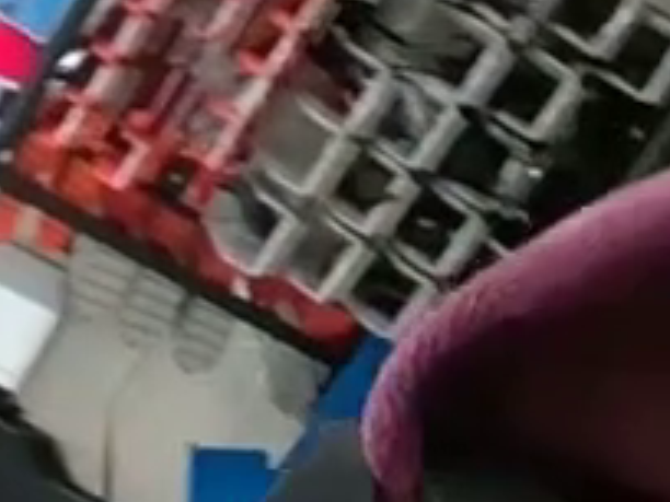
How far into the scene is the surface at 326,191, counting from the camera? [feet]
7.1 feet
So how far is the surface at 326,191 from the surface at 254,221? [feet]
0.6 feet
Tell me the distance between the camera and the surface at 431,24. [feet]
7.1 feet
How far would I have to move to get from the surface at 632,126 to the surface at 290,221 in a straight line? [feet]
2.4 feet
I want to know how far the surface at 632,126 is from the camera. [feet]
7.3 feet
